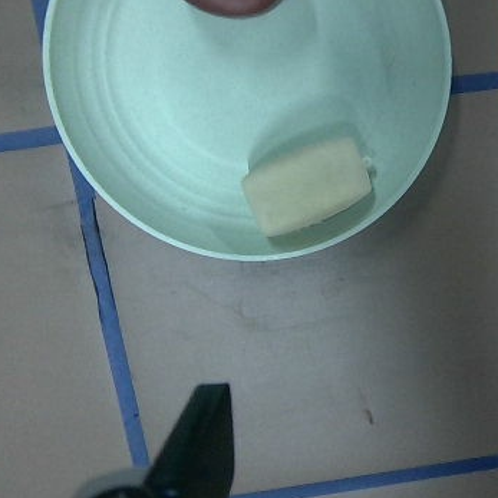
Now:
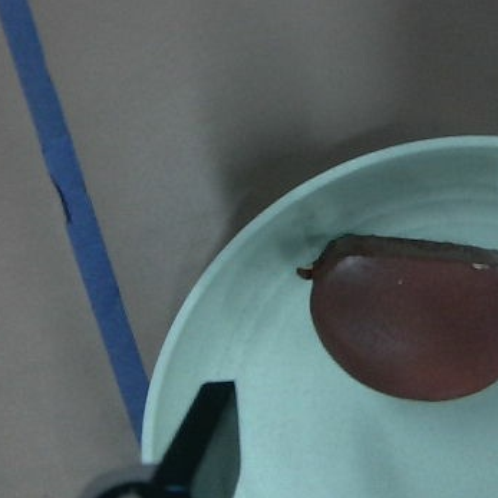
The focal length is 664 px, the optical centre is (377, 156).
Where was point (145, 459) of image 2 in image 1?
[46, 40]
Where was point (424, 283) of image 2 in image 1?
out of view
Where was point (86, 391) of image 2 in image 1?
[12, 13]
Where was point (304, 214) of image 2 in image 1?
out of view
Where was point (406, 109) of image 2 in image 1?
out of view
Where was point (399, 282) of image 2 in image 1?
out of view
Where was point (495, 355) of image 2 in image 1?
out of view
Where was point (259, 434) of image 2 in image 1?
[124, 55]
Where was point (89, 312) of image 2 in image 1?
out of view
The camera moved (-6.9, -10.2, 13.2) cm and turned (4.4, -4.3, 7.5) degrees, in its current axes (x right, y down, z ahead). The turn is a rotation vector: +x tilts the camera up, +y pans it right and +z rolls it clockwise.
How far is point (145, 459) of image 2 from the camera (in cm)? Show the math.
In image 1: (46, 40)
Lens distortion: small
Corrected for the turn = (46, 40) rotated by (-4.4, 4.3, -7.5) degrees = (100, 134)
Parallax in y = 134 − 459 = -325 px
Pixels from centre = 134 − 156 = -22 px
Depth = (focal length × move down − pixels from centre × move ahead) / parallax = (664 × (-10.2) − (-22) × 13.2) / (-325) = (-6772.8 − (-290.4)) / (-325) = -6482.4 / (-325) = 19.9 cm
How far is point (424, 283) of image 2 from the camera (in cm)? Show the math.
In image 1: out of view, so can't triangulate
Estimated depth ≈ 18.1 cm
